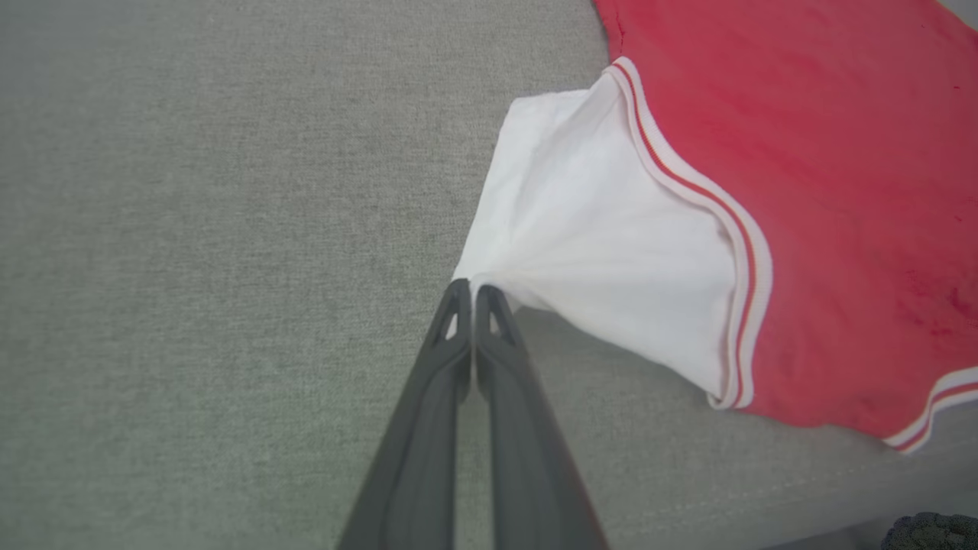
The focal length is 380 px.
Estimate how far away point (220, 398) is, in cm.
12.1
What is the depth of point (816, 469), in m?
0.131
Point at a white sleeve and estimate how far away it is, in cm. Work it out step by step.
Position in the image: (596, 236)
Opposite edges: (492, 156), (736, 269)
Size in the image = √((736 − 492)² + (269 − 156)²) = 269 px
Actual size ≈ 10.7 cm
Depth = focal length × actual size / size in the image = 380 × 10.7 / 269 = 15.1 cm
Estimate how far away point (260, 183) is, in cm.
15.2
